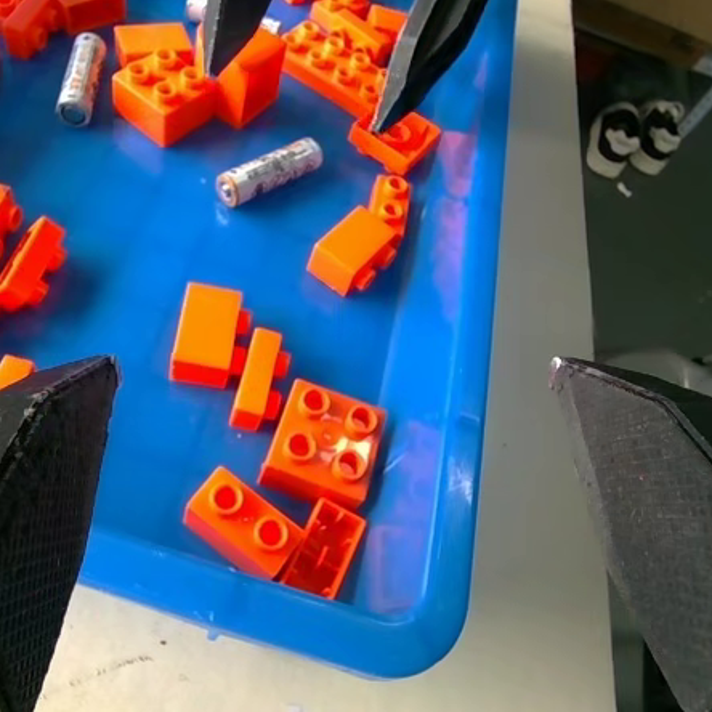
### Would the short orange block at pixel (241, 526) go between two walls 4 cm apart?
yes

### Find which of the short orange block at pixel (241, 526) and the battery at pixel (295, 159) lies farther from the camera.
the battery

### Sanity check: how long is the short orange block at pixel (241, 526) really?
2.9 cm

